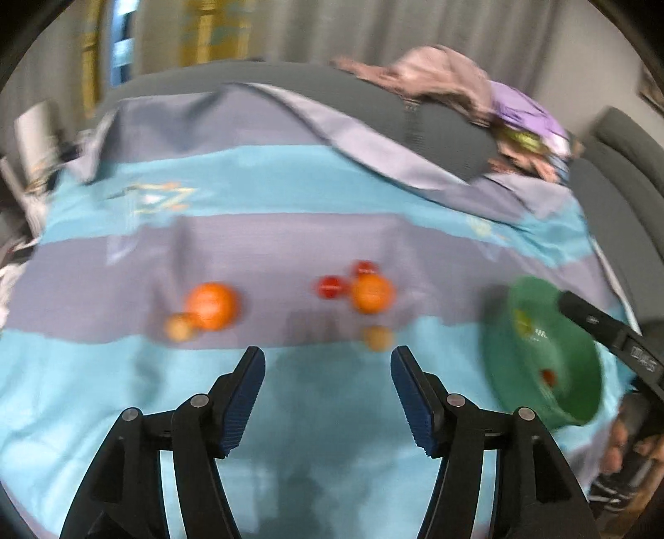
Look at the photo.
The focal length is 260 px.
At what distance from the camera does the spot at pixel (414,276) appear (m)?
Somewhere near 0.28 m.

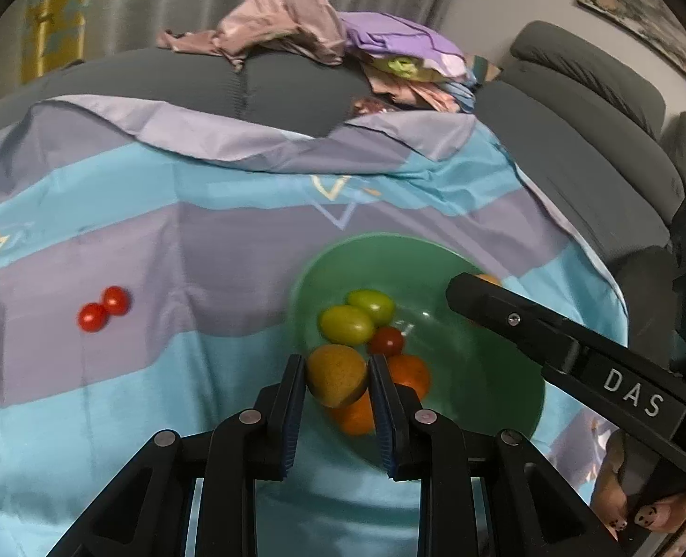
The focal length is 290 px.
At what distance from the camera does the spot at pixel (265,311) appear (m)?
Somewhere near 0.25 m.

